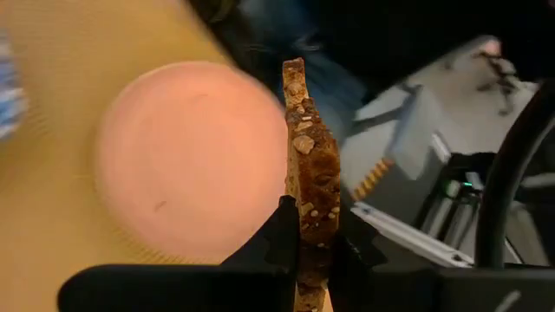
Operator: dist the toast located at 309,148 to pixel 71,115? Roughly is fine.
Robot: approx. 262 mm
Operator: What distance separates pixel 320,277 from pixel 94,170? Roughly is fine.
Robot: approx. 240 mm
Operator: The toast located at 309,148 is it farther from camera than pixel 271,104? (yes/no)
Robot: no
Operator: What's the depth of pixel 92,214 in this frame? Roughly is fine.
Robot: approx. 237 mm
